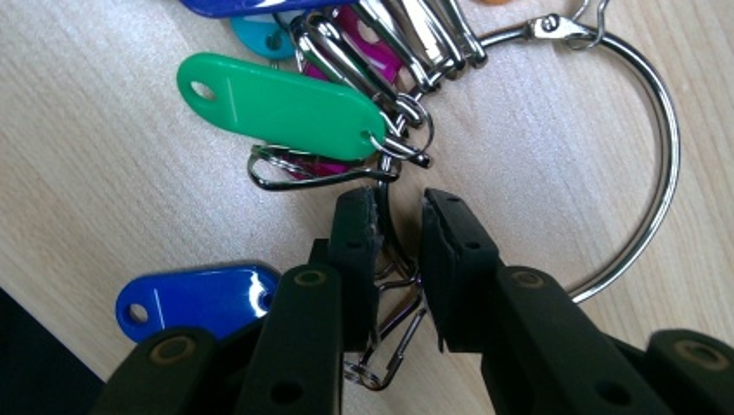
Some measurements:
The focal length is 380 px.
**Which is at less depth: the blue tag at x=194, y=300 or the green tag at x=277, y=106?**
green tag

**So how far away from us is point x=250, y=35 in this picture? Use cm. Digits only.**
8.8

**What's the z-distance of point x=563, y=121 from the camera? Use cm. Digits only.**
10.5

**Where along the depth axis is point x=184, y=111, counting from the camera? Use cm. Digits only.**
9.6

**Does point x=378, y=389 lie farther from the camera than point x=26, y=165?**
yes

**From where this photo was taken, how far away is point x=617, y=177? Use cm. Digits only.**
11.1

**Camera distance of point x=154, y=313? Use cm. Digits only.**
10.7

